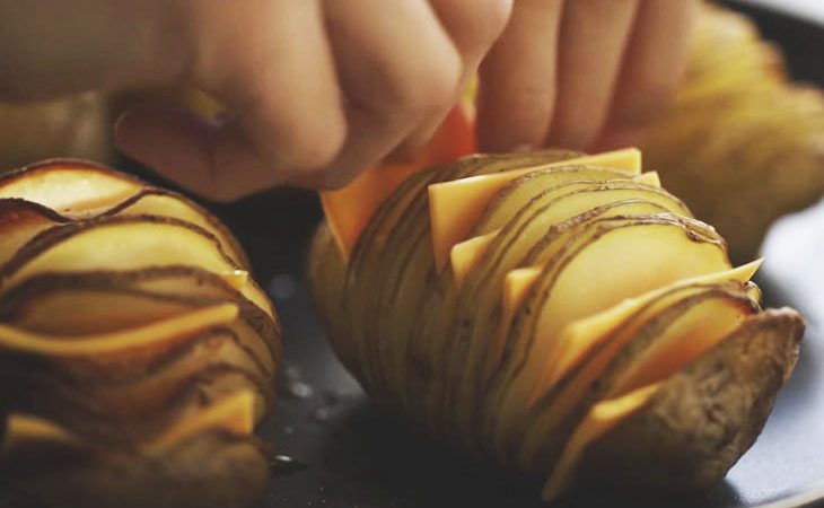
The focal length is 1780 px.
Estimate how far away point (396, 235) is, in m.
0.360
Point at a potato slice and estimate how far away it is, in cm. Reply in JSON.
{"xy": [690, 415], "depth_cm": 31.5}
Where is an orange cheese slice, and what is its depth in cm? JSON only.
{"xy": [481, 191], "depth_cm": 34.7}
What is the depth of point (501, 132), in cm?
39.9
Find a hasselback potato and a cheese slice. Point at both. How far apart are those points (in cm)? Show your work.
Hasselback potato: pixel (553, 318), depth ≈ 32.4 cm
Cheese slice: pixel (619, 315), depth ≈ 31.6 cm
Gap in the image plane ≈ 1.1 cm
Depth gap = 32.4 − 31.6 = 0.8 cm
Distance = √(gap in the image plane² + depth gap²) = √(1.1² + 0.8²) = 1.4 cm
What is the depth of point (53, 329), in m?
0.301
